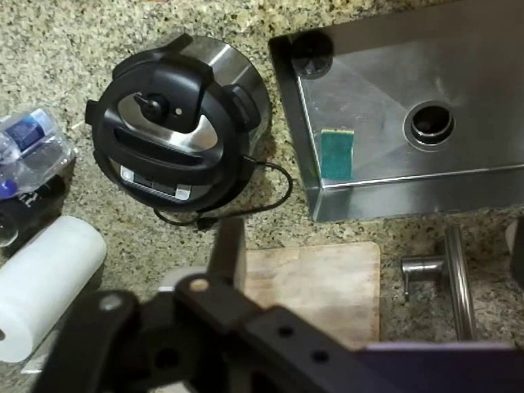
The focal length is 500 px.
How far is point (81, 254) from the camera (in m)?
1.075
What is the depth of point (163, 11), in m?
0.846
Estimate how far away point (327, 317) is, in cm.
89.1
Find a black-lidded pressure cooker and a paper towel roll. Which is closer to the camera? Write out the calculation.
Black-lidded pressure cooker: pixel (176, 118), depth ≈ 66.7 cm
Paper towel roll: pixel (11, 313), depth ≈ 89.2 cm
Comparison: 66.7 < 89.2
Answer: black-lidded pressure cooker
